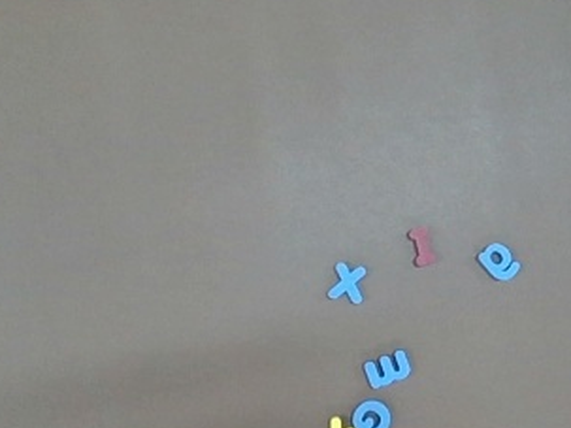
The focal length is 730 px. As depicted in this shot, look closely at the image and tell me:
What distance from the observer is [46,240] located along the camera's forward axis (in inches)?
24.59

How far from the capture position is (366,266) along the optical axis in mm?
614

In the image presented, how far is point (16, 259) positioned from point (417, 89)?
1.209ft

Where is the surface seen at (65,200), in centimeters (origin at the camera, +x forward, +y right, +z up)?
(62.6, -18.6, 1.0)

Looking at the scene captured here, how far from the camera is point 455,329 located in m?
0.608

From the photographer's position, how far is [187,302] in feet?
2.025

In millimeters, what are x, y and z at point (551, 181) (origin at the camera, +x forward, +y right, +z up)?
(611, 224, 27)

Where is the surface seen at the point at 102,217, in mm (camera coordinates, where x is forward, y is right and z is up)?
(624, -154, -4)

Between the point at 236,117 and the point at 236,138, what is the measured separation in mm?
17

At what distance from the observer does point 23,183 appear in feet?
2.059

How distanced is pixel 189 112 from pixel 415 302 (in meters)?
0.249

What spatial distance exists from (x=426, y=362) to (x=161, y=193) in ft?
0.874

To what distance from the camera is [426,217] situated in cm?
61.4

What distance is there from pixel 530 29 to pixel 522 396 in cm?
31.0

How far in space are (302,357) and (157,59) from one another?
279 millimetres

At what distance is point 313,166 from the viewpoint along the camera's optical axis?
2.033 ft

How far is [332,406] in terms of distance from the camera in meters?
0.608

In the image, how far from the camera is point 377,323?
0.611 metres
